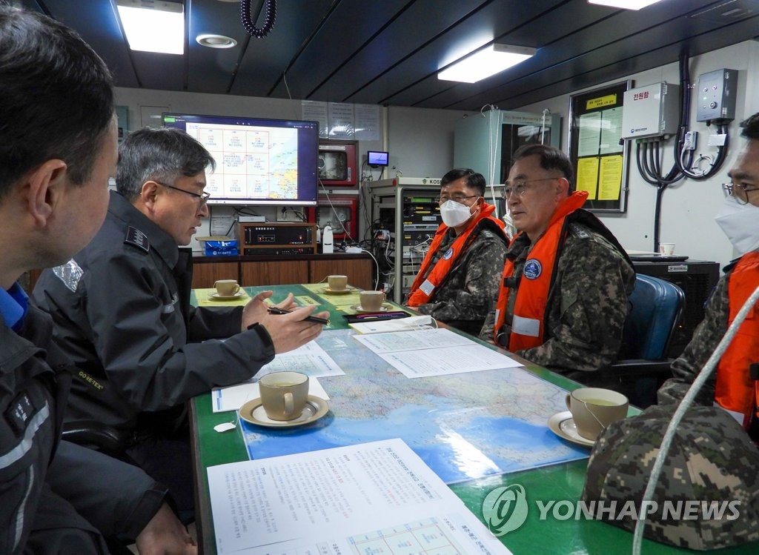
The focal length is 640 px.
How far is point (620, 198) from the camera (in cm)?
358.8
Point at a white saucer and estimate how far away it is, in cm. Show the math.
Position in the image: (305, 419)
Edge pixels: (240, 416), (328, 410)
Size in pixels = √((328 − 240)² + (416 − 410)²) = 88 px
Actual size ≈ 15.7 cm
Depth = focal length × actual size / size in pixels = 640 × 15.7 / 88 = 114.2 cm
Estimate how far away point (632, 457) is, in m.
0.845
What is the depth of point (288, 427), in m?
1.089
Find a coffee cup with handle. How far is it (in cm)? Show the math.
Position in the image: (595, 409)
Edge pixels: (571, 413), (629, 403)
Size in pixels = √((629 − 571)² + (413 − 403)²) = 59 px
Actual size ≈ 9.5 cm
Depth = focal length × actual size / size in pixels = 640 × 9.5 / 59 = 103.1 cm
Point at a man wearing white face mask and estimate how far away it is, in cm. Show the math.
Position in the image: (462, 256)
Edge pixels: (452, 326), (472, 171)
Size in pixels = √((472 − 452)² + (326 − 171)²) = 156 px
Actual size ≈ 62.6 cm
Depth = focal length × actual size / size in pixels = 640 × 62.6 / 156 = 256.8 cm
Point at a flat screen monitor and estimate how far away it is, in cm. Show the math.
Position in the image: (256, 158)
Edge pixels: (164, 125), (317, 178)
Size in pixels = √((317 − 164)² + (178 − 125)²) = 162 px
Actual size ≈ 98.4 cm
Depth = focal length × actual size / size in pixels = 640 × 98.4 / 162 = 388.7 cm
